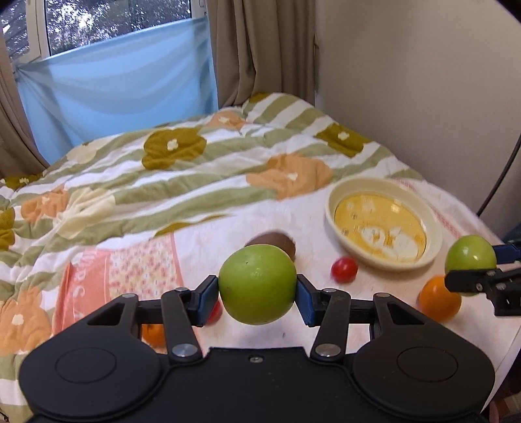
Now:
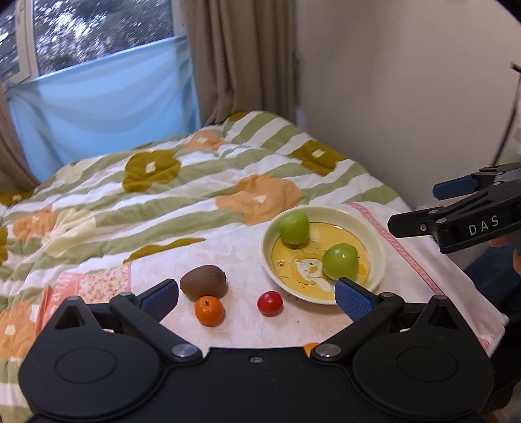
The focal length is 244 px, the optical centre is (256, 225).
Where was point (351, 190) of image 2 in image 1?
[381, 171]
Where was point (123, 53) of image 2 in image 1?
[139, 33]
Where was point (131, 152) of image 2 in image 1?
[149, 130]
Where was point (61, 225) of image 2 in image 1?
[75, 204]
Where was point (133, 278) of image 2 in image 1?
[180, 249]
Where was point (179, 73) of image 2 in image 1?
[196, 53]
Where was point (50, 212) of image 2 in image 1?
[62, 192]
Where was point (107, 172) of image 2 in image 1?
[124, 150]
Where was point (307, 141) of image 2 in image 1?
[331, 124]
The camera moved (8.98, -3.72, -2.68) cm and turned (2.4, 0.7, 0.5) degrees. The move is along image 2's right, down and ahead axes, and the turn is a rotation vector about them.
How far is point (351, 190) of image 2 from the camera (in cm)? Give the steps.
Match in image 1: (381, 171)
Lens distortion: too large to triangulate
Depth by eye ~ 76.9 cm
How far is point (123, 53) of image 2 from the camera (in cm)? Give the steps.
Match in image 1: (139, 33)
Lens distortion: too large to triangulate
Depth by eye ~ 95.1 cm
